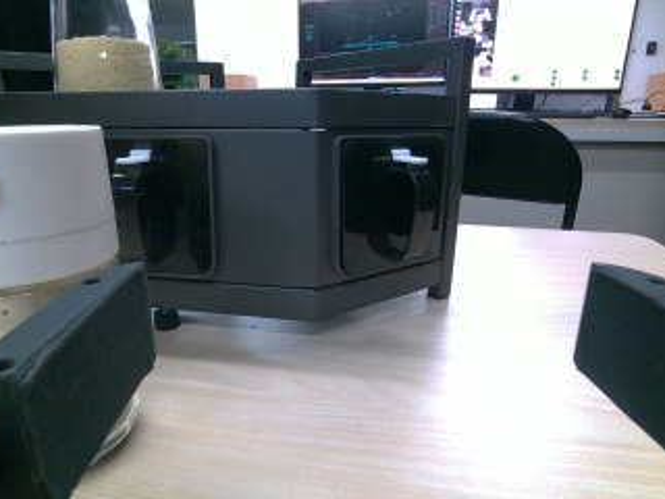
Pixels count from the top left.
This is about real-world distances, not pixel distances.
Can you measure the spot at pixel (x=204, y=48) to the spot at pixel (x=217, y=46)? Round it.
0.12 meters

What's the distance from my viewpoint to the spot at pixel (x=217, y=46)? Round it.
3.64 meters

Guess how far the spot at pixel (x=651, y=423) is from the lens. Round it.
0.08 meters

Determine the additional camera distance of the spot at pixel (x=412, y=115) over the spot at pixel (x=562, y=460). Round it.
0.09 meters

